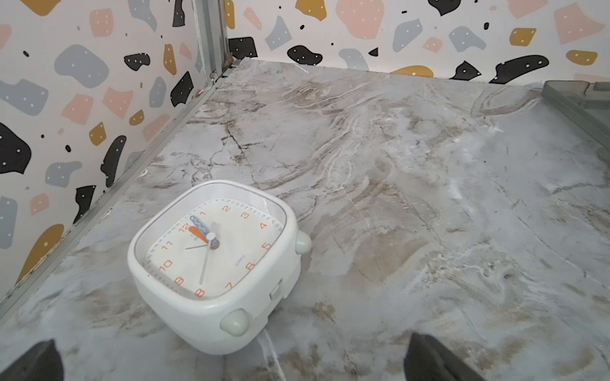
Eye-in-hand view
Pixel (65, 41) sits 0.27 meters from the camera.
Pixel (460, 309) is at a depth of 0.24 meters.
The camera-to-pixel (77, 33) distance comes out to 0.28 meters.
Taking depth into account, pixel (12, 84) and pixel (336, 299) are 0.29 meters apart.
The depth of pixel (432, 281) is 0.25 meters.
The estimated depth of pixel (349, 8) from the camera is 0.45 meters.
